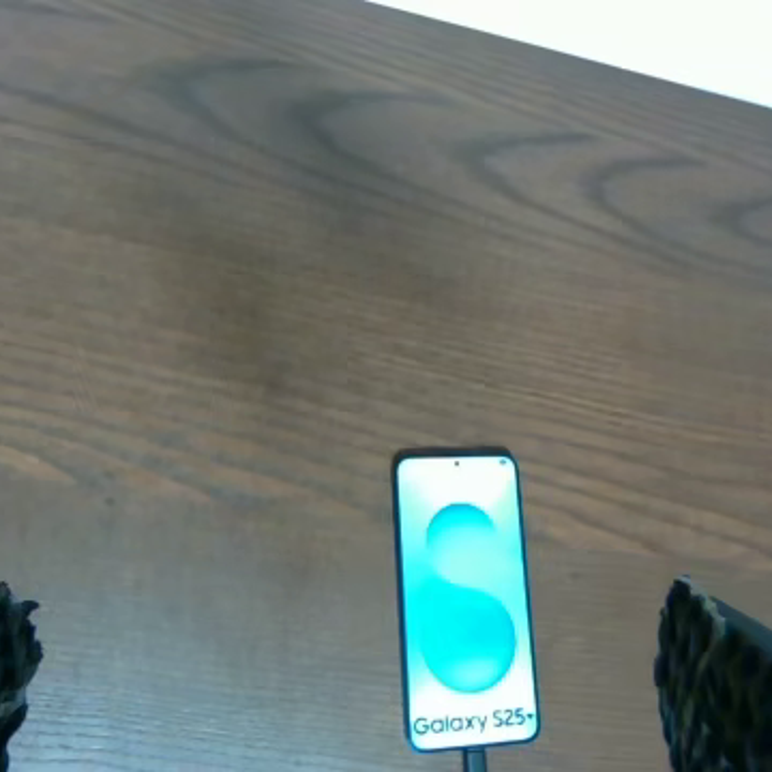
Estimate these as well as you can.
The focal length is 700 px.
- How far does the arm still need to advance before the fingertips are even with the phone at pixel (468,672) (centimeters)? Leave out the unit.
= 20.1
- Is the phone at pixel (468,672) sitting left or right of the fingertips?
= right
